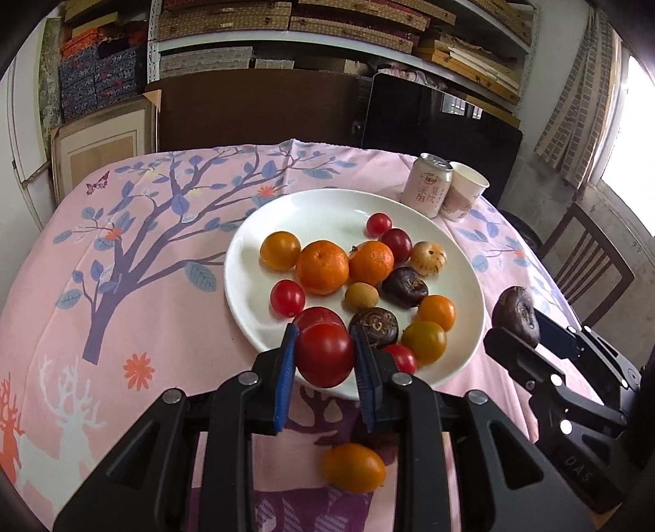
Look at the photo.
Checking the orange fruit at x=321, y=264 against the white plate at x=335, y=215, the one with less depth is the orange fruit.
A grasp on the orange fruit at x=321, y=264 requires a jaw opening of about 4.5 centimeters.
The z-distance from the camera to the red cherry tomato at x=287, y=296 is 19.5 centimeters.
